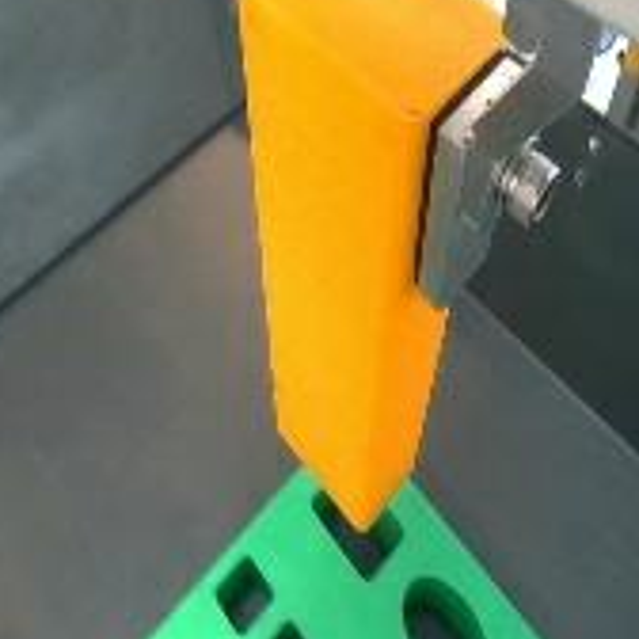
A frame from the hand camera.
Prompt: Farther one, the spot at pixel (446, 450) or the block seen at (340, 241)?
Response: the spot at pixel (446, 450)

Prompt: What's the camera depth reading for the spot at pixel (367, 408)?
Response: about 6.9 inches

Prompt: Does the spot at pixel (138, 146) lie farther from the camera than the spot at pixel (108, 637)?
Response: yes

